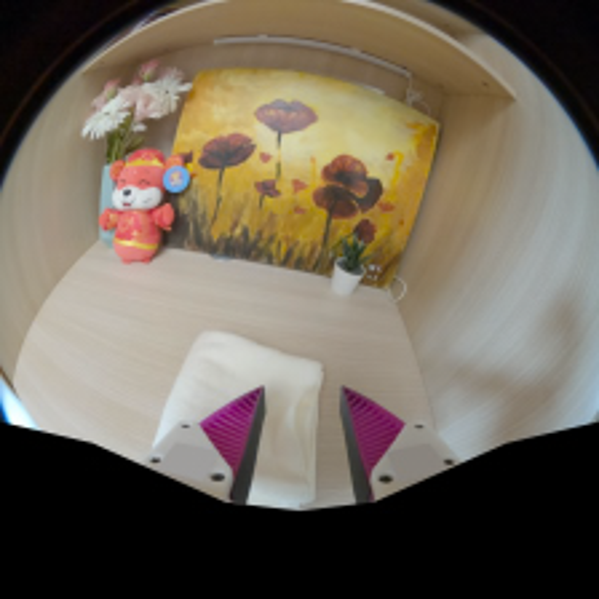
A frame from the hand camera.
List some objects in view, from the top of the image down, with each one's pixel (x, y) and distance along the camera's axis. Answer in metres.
yellow poppy flower painting: [284, 167]; 0.364 m
red plush bear toy: [137, 215]; 0.329 m
small white potted plant: [351, 263]; 0.425 m
white folded towel: [217, 370]; 0.223 m

